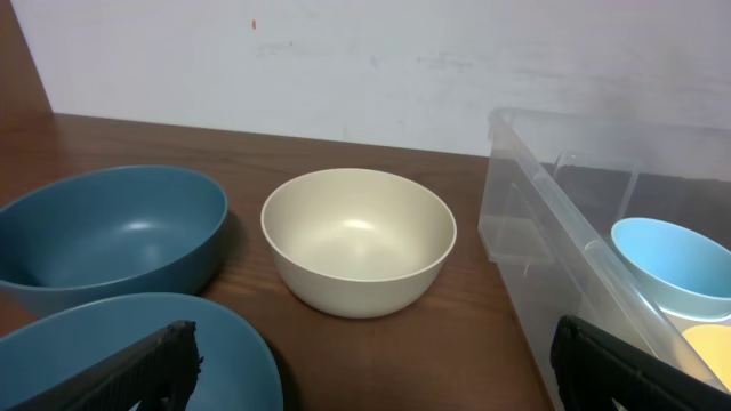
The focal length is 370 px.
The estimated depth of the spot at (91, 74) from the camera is 59.4 centimeters.
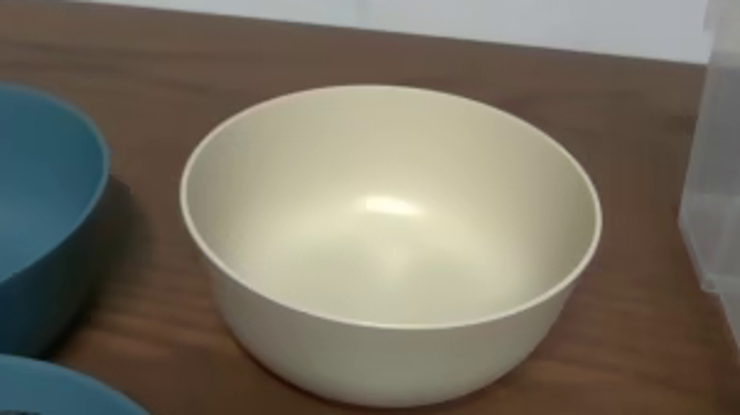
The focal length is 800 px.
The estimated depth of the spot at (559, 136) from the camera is 49.2 centimeters.
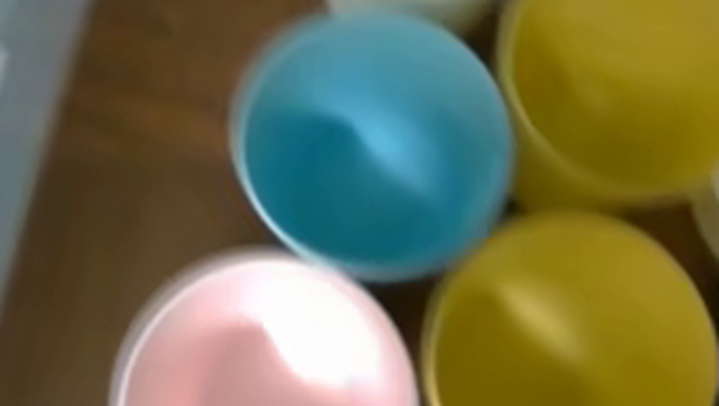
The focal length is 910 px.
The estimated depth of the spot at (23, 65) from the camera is 33.3 centimeters.
